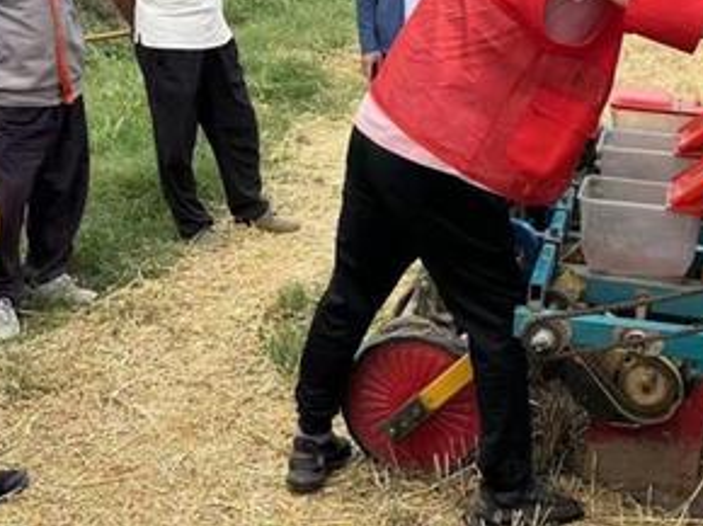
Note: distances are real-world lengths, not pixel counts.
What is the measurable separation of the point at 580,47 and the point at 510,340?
2.35ft

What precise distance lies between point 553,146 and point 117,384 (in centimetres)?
197

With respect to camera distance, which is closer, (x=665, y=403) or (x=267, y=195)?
(x=665, y=403)

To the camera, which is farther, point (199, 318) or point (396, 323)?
point (199, 318)

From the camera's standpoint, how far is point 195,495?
351 cm

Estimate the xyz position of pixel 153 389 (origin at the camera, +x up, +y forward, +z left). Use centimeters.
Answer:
(-40, 420, 64)

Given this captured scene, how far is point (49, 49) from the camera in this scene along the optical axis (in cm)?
470

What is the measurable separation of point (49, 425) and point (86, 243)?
5.41ft

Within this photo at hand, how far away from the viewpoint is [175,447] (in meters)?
3.80

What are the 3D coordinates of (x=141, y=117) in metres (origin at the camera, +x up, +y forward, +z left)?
(0.89, 7.74, 1.29)

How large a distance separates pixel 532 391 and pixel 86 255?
2538mm

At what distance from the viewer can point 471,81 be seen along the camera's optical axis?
2.84 meters

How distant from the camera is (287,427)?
387 cm

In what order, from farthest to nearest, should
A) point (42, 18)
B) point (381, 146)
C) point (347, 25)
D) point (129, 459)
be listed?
point (347, 25)
point (42, 18)
point (129, 459)
point (381, 146)

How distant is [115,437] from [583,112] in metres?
1.82

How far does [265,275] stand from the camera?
520cm

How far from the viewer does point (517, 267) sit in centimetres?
306

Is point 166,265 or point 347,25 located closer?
point 166,265

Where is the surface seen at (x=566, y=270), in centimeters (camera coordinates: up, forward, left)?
(-2, 329, -55)

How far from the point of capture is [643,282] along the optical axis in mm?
3170

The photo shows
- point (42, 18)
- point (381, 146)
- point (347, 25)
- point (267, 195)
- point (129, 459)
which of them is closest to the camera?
point (381, 146)

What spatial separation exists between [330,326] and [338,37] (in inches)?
327

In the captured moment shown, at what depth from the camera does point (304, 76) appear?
925 centimetres
